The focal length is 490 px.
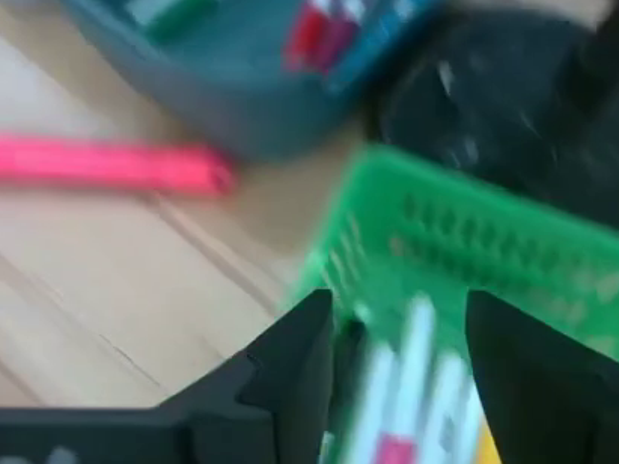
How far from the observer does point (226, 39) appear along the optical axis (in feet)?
0.777

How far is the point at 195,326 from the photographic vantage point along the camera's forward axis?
190 mm

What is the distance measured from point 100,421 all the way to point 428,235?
145mm

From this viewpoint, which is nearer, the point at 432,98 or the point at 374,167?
the point at 374,167

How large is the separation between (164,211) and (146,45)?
8.1 centimetres

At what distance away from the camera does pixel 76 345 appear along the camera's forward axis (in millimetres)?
191

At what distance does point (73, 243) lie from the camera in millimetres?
206

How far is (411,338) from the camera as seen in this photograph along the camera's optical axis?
17.6 centimetres

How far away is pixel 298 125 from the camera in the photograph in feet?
0.580

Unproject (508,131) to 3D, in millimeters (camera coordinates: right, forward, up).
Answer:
(75, 178, 38)

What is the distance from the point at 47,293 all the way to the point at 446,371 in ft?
0.507

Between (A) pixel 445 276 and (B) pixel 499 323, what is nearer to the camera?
(B) pixel 499 323

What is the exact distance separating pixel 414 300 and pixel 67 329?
5.20 inches

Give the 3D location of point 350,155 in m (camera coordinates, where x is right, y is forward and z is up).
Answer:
(0.018, 0.214, 0.033)

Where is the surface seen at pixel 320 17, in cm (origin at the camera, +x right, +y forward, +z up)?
(0.5, 22.7, 10.0)

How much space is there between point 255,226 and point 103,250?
0.200 feet

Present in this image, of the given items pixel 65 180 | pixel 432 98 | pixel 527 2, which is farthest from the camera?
pixel 527 2

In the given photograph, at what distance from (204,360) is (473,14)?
0.180m

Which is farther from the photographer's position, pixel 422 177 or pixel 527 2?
pixel 527 2

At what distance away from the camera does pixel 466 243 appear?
16.6 centimetres

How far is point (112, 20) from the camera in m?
0.147

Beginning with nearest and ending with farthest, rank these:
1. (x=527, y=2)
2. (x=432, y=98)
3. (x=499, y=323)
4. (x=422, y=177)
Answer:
(x=499, y=323) → (x=422, y=177) → (x=432, y=98) → (x=527, y=2)

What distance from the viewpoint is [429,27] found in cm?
20.8
